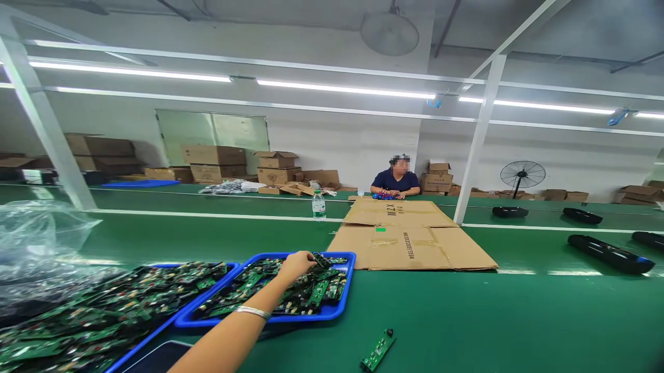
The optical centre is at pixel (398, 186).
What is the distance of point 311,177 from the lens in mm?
3651

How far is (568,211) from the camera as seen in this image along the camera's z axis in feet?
4.811

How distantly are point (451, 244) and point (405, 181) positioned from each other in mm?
1239

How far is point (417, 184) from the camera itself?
6.527ft

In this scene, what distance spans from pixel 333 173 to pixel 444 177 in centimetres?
248.7

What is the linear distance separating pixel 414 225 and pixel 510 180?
4121mm

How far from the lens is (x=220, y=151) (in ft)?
11.939

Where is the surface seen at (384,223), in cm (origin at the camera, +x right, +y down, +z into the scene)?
(-8.2, 28.0, 93.7)

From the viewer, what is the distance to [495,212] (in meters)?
1.364

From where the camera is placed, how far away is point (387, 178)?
1.807 metres

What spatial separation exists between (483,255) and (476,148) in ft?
2.196

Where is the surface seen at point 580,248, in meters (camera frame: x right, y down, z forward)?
(0.961, 0.437, 0.870)

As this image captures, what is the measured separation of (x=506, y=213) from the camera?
135.0 centimetres

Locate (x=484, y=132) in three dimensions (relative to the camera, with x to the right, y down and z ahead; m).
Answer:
(0.427, -0.358, 0.819)

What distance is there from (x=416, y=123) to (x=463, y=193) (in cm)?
227.2

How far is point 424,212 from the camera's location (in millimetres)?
1169

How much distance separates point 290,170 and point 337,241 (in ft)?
9.819

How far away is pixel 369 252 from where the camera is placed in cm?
65.4
